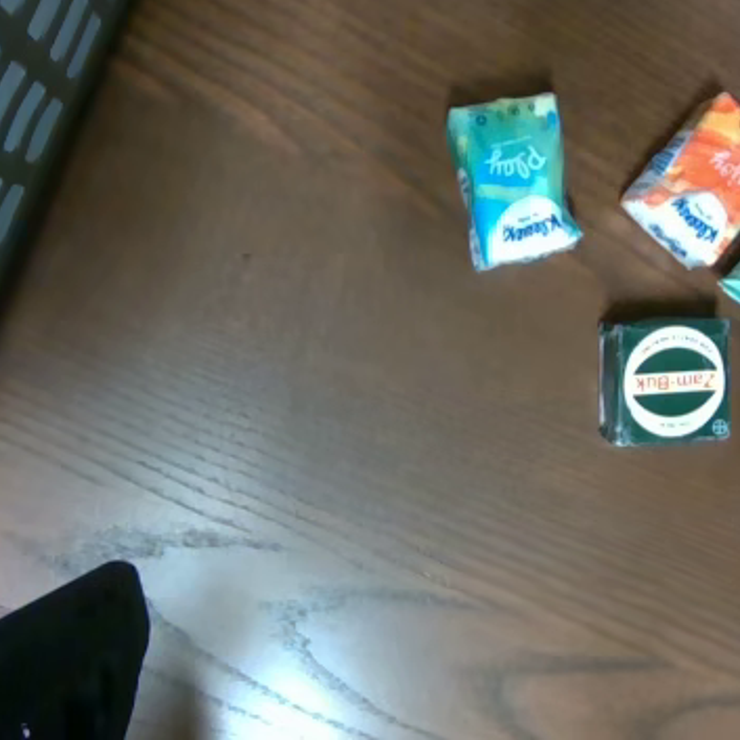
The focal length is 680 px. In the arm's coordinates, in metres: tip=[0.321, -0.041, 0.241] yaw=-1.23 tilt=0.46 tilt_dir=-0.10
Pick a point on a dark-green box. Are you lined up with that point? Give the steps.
Dark-green box: at (665, 353)
Where the gripper would land: (362, 409)
Gap right in the picture: about 0.148 m
Gap up in the picture: about 0.030 m
Picture right, in the arm's axes = (cos(yaw), sin(yaw)) = (cos(-1.23), sin(-1.23)) = (0.334, -0.942)
Picture up, in the arm's axes = (-sin(yaw), cos(yaw)) = (0.942, 0.334)
Move = gap right * picture right + gap up * picture up = 0.148 * (0.334, -0.942) + 0.030 * (0.942, 0.334) = (0.078, -0.129) m
New position = tip + move = (0.321, -0.041) + (0.078, -0.129) = (0.399, -0.170) m
Distance to move = sqrt(0.078^2 + (-0.129)^2) = 0.151 m
Lined up (within 0.02 m)? 0.151 >= 0.02, so no
